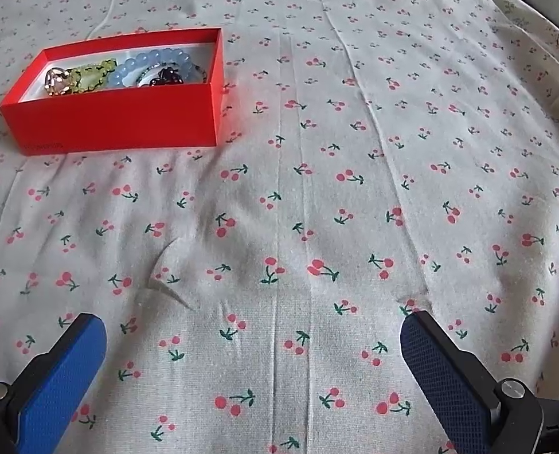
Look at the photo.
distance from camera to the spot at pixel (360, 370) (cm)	16
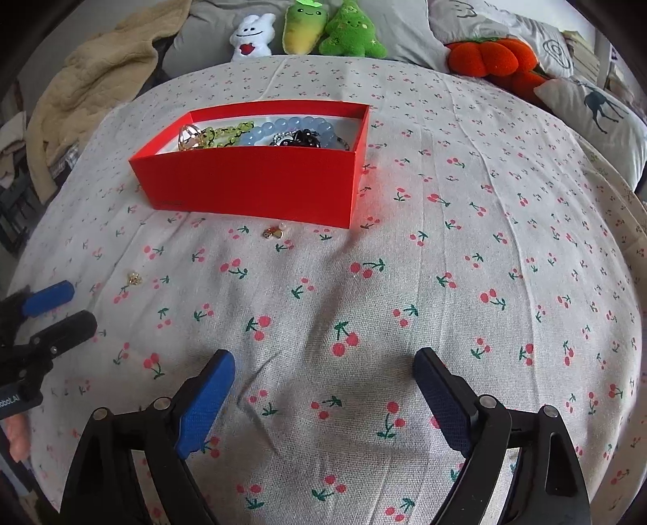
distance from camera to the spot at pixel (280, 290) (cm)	14
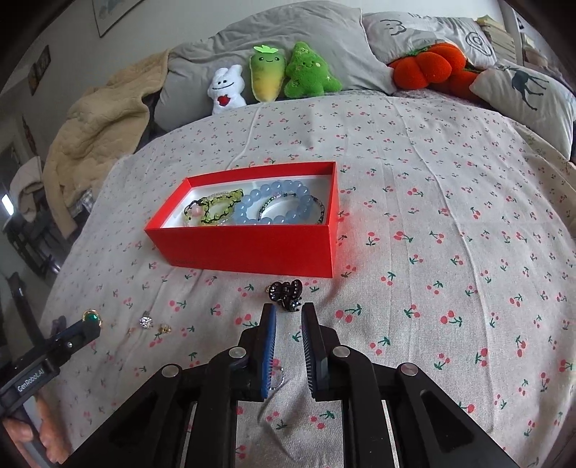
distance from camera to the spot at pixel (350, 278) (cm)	17
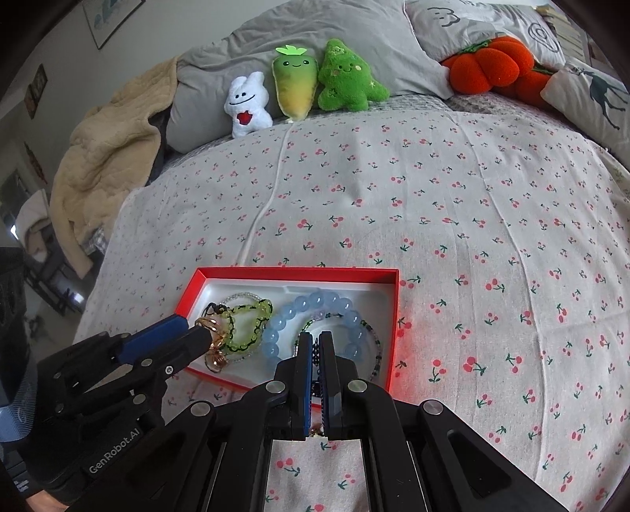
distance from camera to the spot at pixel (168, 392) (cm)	19
